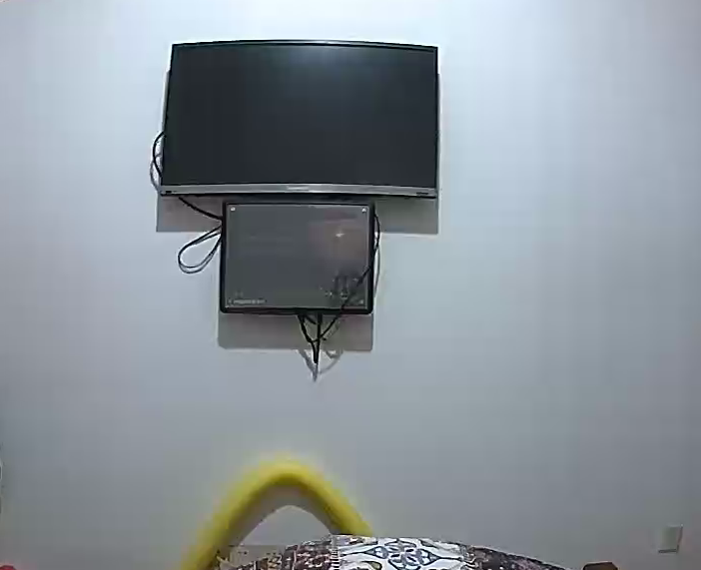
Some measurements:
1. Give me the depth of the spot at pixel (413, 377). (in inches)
Close to 65.4 inches.
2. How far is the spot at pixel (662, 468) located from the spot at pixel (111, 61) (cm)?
Roughly 209.3 centimeters in a straight line.
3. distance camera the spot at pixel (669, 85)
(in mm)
Estimated at 1736 millimeters.
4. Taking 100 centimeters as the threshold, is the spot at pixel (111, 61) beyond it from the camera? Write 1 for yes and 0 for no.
1
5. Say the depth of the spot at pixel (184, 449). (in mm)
Estimated at 1613 millimeters.
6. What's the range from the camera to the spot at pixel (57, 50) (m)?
Close to 1.628 meters.
